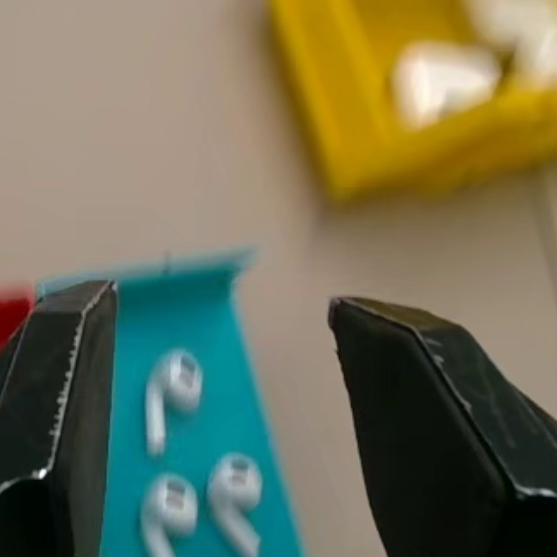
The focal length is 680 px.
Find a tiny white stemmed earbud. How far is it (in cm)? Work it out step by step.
Pixel: (238, 477)
Opposite edges: (235, 454), (235, 549)
Apparent size = 549 - 454 = 95 px
Physical size ~ 2.9 cm
Distance from the camera = focal length * physical size / apparent size = 680 * 2.9 / 95 = 20.8 cm
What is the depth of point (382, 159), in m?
0.239
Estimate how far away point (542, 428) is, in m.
0.065
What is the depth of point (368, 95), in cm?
24.1
